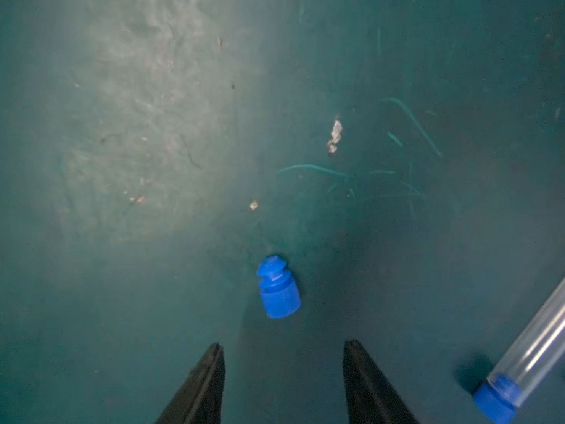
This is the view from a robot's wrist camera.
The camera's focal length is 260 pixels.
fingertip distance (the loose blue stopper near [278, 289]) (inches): 1.0
